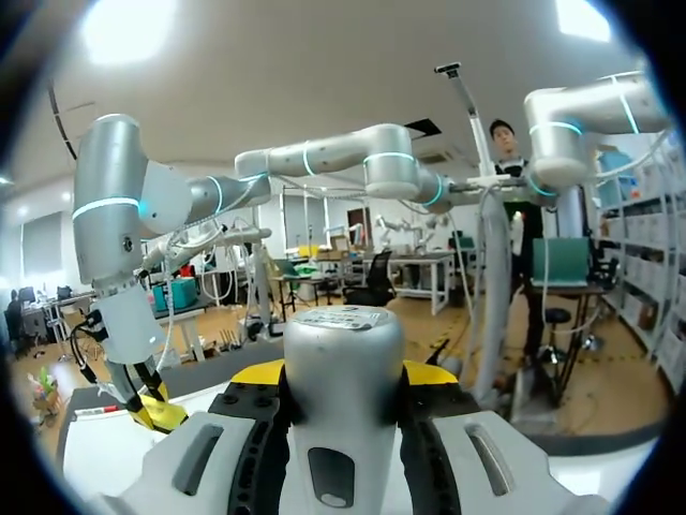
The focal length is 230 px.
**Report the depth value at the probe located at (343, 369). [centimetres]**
About 7 cm from the camera.

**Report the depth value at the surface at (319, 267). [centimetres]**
About 455 cm from the camera.

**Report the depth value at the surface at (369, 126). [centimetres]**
About 273 cm from the camera.

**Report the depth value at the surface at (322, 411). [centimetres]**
About 7 cm from the camera.

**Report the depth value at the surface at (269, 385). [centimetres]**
About 8 cm from the camera.

